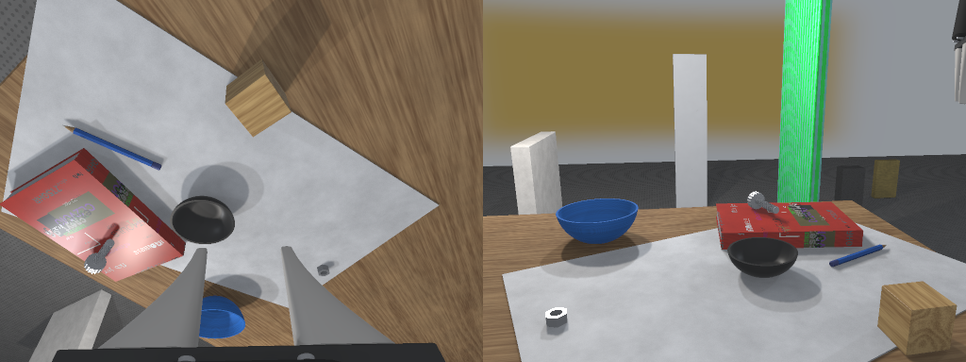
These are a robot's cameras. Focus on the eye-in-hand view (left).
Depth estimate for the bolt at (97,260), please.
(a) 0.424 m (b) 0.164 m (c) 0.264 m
a
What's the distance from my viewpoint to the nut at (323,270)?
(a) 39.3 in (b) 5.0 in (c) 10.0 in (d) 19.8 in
d
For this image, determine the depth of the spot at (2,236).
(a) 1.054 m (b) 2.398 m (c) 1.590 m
c
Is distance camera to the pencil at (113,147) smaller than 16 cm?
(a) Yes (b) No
b
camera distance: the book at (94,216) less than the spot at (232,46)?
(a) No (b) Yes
a
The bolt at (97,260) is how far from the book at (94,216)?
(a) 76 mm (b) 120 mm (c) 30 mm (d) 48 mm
a
